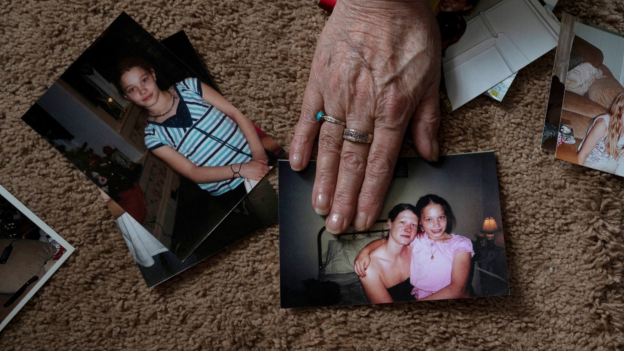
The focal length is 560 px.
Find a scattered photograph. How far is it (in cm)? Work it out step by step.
Pixel: (154, 135)
Edges: (68, 68), (237, 204)
Size in pixels = √((237 − 68)² + (204 − 68)²) = 217 px
Physical size ≈ 15.2 cm
Distance from the camera = focal length × physical size ÷ size in pixels = 560 × 15.2 ÷ 217 = 39.2 cm
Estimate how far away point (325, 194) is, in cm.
38.1
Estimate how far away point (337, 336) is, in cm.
38.3
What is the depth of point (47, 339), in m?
0.39
